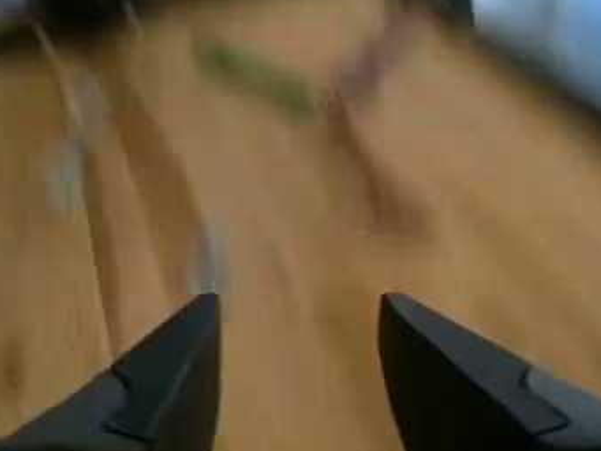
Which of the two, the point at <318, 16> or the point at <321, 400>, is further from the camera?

the point at <318, 16>

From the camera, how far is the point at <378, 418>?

about 31.6 centimetres

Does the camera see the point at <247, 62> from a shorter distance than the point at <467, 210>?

no

